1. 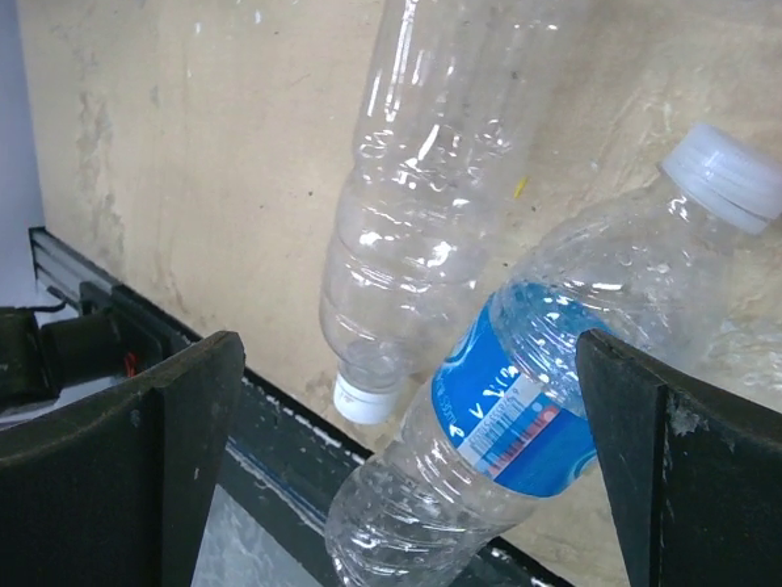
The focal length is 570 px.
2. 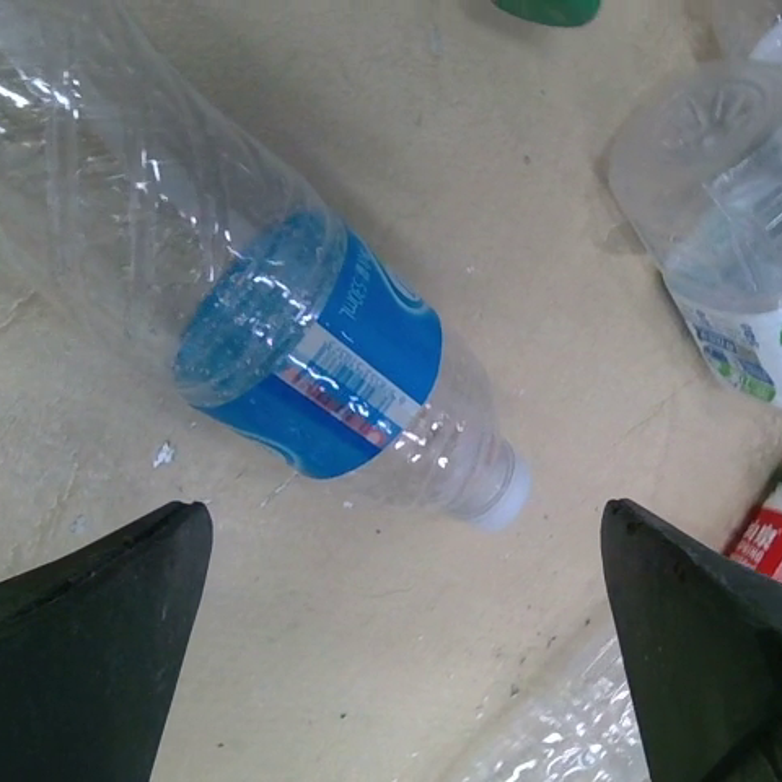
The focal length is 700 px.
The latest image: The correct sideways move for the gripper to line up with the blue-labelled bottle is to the left.
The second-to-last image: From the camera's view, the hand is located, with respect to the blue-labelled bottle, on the left.
